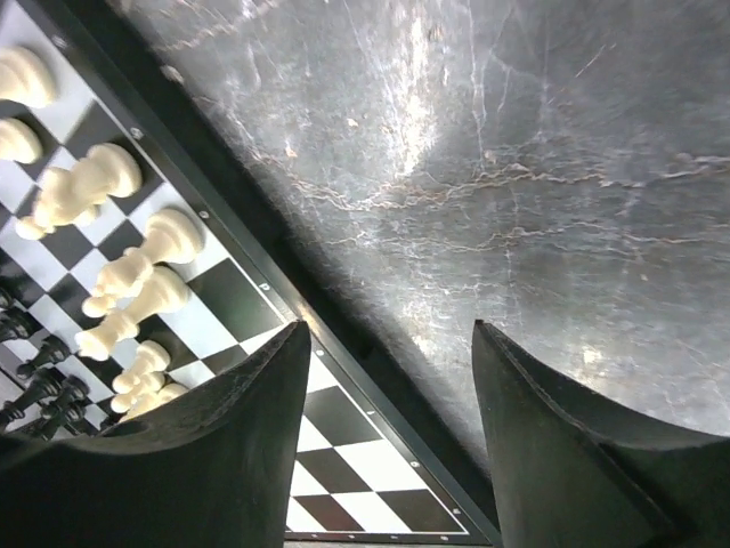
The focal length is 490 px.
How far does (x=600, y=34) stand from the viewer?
104 millimetres

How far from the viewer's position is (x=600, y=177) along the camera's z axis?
0.12 metres

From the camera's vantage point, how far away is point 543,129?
12.1 cm

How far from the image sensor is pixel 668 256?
0.12 m

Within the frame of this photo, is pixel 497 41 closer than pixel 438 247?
Yes

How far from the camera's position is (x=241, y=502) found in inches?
3.32

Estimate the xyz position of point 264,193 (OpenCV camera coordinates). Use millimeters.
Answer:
(-35, -28, 173)

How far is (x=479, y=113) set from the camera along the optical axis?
0.13 meters

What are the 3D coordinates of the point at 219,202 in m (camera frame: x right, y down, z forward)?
(-0.047, -0.023, 0.162)

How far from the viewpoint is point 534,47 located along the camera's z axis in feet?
0.37

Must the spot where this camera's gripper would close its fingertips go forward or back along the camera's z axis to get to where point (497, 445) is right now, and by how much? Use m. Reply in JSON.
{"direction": "back", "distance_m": 0.038}

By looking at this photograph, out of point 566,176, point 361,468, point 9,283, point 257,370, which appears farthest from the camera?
point 9,283

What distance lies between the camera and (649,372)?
0.15 m

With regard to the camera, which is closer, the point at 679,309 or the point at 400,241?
the point at 679,309

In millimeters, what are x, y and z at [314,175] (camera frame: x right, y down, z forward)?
(-16, -32, 159)

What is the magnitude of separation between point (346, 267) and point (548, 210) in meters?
0.07

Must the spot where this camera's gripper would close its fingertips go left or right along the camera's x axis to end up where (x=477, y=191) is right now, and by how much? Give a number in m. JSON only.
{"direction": "right", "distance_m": 0.025}

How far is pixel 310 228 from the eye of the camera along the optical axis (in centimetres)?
17.3

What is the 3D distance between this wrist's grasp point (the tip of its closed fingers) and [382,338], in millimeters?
42

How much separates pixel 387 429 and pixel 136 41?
161 millimetres

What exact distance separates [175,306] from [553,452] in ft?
0.54

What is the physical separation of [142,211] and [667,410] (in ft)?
0.63

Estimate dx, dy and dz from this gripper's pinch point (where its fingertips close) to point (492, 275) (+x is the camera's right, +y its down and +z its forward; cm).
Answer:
(3.3, -1.7, 0.3)

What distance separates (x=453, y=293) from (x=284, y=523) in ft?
0.28

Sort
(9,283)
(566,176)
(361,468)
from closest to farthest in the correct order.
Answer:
(566,176)
(361,468)
(9,283)

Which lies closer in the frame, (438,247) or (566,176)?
(566,176)

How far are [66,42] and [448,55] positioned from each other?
11.3cm
